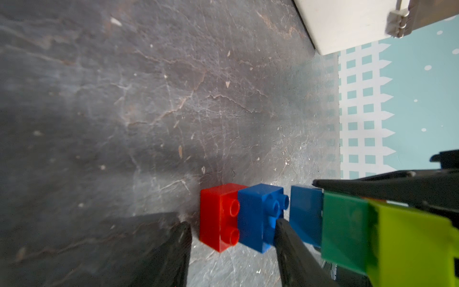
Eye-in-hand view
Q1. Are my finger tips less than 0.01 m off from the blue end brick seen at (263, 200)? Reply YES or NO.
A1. NO

